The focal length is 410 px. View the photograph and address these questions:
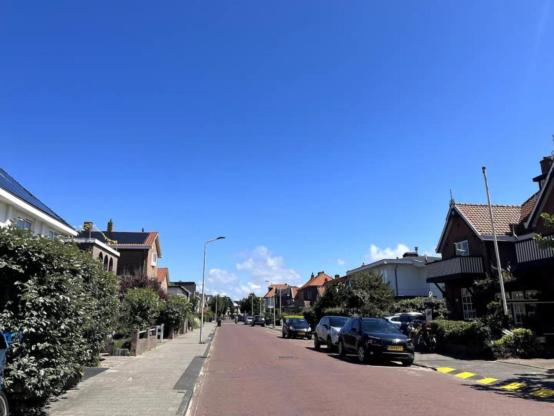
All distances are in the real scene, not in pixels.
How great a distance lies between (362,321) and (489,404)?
8260 millimetres

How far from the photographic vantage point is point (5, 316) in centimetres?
620

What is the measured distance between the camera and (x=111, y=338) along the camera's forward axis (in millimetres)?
18344

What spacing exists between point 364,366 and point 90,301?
31.4 ft

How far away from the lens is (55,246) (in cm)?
702

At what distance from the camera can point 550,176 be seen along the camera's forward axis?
18922 mm

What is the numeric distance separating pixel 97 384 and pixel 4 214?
8.76 metres

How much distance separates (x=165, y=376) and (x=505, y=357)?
12.1 m

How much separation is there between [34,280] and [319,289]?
64539 millimetres

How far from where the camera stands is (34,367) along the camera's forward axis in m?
6.25

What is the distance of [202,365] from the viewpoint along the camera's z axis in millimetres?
15258

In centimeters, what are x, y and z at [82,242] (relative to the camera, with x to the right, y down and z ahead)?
(-1232, 215, 2597)

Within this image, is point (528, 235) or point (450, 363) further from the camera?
point (528, 235)

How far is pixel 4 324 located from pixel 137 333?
466 inches

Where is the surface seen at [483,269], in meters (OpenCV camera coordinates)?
(11.48, 3.43, 22.84)

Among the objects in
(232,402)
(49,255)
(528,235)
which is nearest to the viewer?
(49,255)

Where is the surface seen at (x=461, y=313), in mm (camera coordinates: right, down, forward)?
(11017, 6307, 24531)

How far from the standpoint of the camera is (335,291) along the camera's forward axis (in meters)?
35.2

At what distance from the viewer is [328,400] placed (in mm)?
8625

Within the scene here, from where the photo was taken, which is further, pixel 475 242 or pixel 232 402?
pixel 475 242

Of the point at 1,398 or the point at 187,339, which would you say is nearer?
the point at 1,398

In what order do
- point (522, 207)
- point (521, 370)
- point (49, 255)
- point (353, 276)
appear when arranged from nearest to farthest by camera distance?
point (49, 255), point (521, 370), point (522, 207), point (353, 276)

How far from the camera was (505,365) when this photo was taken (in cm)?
1373
